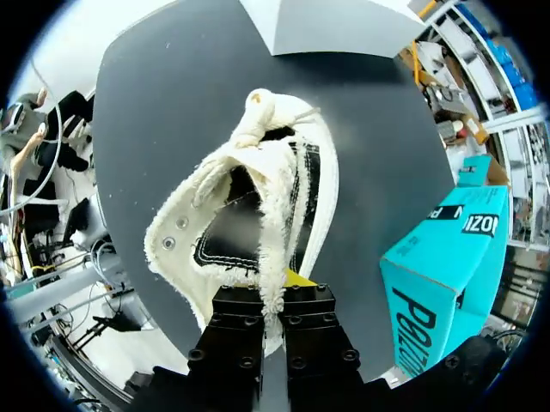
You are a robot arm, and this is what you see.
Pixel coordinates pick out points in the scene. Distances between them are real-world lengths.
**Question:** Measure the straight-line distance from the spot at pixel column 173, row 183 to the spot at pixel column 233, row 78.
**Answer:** 17.6 centimeters

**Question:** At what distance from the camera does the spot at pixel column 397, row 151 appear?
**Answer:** 24.7 centimeters

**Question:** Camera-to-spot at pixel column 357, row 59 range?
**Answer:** 23.7 centimeters

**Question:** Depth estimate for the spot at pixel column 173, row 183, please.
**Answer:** 21.5 centimeters

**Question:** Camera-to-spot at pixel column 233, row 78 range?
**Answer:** 21.9 centimeters

